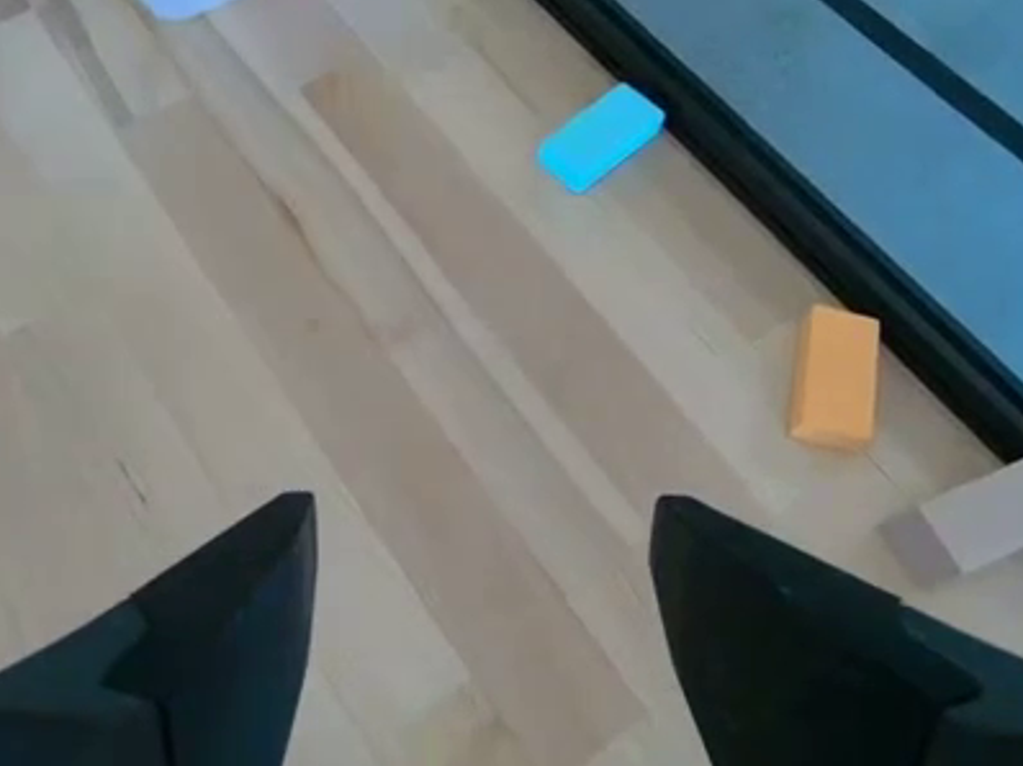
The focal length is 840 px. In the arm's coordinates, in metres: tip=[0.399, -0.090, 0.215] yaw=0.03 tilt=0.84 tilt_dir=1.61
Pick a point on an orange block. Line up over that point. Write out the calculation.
Orange block: pixel (834, 371)
Going straight down, the gripper lands at: (438, 744)
Gap right in the image: about 0.174 m
Gap up in the image: about 0.149 m
Image right, in the arm's axes = (cos(yaw), sin(yaw)) = (cos(0.03), sin(0.03)) = (1.000, 0.030)
Image up, in the arm's axes = (-sin(yaw), cos(yaw)) = (-0.030, 1.000)
Move = gap right * image right + gap up * image up = 0.174 * (1.000, 0.030) + 0.149 * (-0.030, 1.000) = (0.170, 0.154) m
New position = tip + move = (0.399, -0.090) + (0.170, 0.154) = (0.569, 0.064) m
Length of the move = sqrt(0.170^2 + 0.154^2) = 0.229 m
Already lined up (within 0.02 m)? 0.229 >= 0.02, so no
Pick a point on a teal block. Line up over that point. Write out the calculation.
Teal block: pixel (602, 137)
Going straight down, the gripper lands at: (438, 744)
Gap right in the image: about 0.085 m
Gap up in the image: about 0.281 m
Image right, in the arm's axes = (cos(yaw), sin(yaw)) = (cos(0.03), sin(0.03)) = (1.000, 0.030)
Image up, in the arm's axes = (-sin(yaw), cos(yaw)) = (-0.030, 1.000)
Move = gap right * image right + gap up * image up = 0.085 * (1.000, 0.030) + 0.281 * (-0.030, 1.000) = (0.077, 0.284) m
New position = tip + move = (0.399, -0.090) + (0.077, 0.284) = (0.476, 0.194) m
Length of the move = sqrt(0.077^2 + 0.284^2) = 0.294 m
Already lined up (within 0.02 m)? 0.294 >= 0.02, so no
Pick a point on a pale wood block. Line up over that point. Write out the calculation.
Pale wood block: pixel (990, 515)
Going straight down, the gripper lands at: (438, 744)
Gap right in the image: about 0.212 m
Gap up in the image: about 0.079 m
Image right, in the arm's axes = (cos(yaw), sin(yaw)) = (cos(0.03), sin(0.03)) = (1.000, 0.030)
Image up, in the arm's axes = (-sin(yaw), cos(yaw)) = (-0.030, 1.000)
Move = gap right * image right + gap up * image up = 0.212 * (1.000, 0.030) + 0.079 * (-0.030, 1.000) = (0.210, 0.085) m
New position = tip + move = (0.399, -0.090) + (0.210, 0.085) = (0.609, -0.005) m
Length of the move = sqrt(0.210^2 + 0.085^2) = 0.227 m
Already lined up (within 0.02 m)? 0.227 >= 0.02, so no
